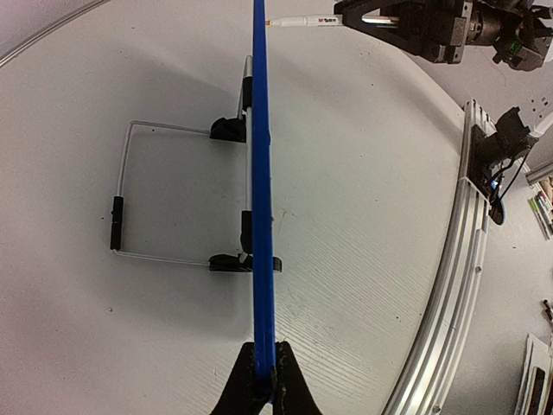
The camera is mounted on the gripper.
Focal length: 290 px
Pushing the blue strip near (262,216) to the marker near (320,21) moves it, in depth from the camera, farther
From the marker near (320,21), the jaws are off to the left as seen in the photo.
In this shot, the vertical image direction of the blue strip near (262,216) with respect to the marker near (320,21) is down.
